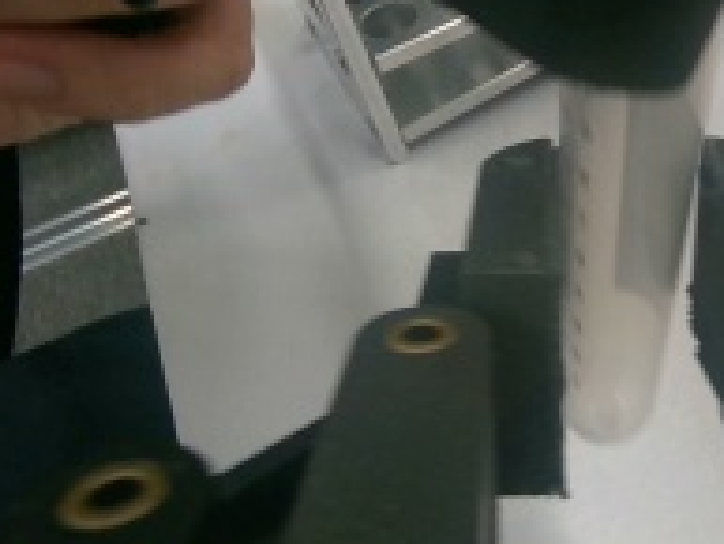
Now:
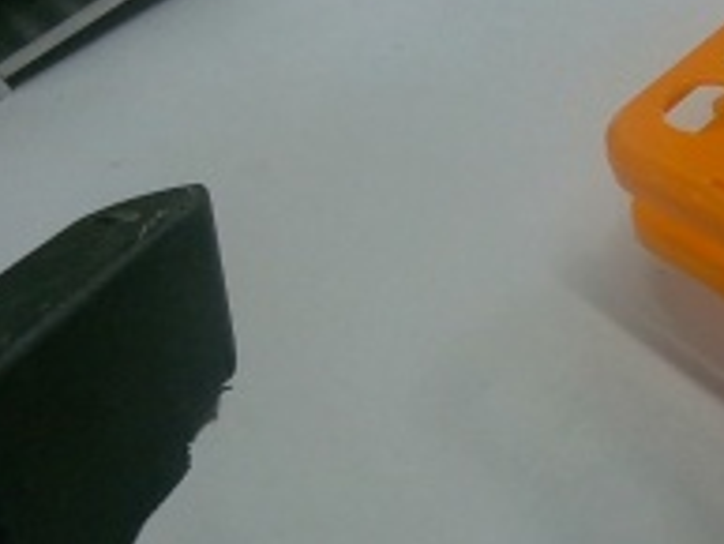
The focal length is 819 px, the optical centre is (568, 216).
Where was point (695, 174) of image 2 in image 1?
out of view
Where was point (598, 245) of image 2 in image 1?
out of view
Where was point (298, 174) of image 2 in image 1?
out of view
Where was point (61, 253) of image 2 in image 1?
on the gripper
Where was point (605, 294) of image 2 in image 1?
out of view
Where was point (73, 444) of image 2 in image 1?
on the gripper
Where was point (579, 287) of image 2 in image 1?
out of view
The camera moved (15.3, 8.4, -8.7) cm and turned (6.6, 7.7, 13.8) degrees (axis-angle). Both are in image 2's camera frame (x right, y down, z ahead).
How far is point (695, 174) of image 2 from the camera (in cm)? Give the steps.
In image 1: out of view, so can't triangulate
Depth by eye ≈ 16.7 cm
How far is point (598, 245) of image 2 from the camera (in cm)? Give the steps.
In image 1: out of view, so can't triangulate
Depth by eye ≈ 22.3 cm
